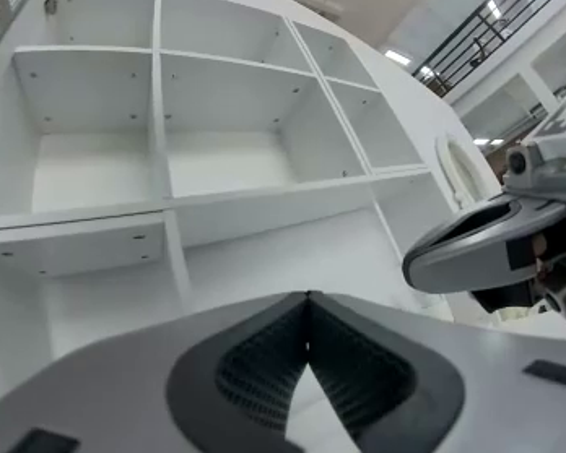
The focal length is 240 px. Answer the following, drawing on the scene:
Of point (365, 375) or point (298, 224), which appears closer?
point (365, 375)

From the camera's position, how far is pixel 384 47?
421.5 cm

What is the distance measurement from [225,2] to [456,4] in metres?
6.104

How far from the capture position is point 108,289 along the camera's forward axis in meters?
0.434

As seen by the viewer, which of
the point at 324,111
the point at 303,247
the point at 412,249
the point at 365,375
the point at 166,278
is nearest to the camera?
the point at 365,375

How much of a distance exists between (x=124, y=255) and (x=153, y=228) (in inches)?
5.32

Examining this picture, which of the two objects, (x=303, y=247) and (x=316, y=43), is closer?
(x=303, y=247)

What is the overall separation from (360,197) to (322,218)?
0.479ft

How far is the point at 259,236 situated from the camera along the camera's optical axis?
24.43 inches

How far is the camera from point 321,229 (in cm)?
71.6

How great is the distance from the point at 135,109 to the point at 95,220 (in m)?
0.361

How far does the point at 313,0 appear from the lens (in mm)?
3605

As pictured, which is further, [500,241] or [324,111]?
[324,111]

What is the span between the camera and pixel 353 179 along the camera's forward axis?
481mm

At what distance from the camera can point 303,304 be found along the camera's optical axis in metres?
0.110

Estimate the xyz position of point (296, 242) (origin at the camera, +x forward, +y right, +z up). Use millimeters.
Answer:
(665, 37, -44)

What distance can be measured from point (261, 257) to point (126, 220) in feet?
1.199

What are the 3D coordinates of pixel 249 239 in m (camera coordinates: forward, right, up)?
(0.608, -0.082, -0.033)

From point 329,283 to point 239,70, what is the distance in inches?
23.03

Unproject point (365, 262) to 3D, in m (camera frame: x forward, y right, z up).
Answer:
(0.753, 0.254, -0.117)

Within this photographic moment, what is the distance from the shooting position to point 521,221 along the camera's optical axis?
4.26 inches

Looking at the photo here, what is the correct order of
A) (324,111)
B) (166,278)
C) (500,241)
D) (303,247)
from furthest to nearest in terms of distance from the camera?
(303,247)
(324,111)
(166,278)
(500,241)

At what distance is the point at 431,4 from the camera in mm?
3135
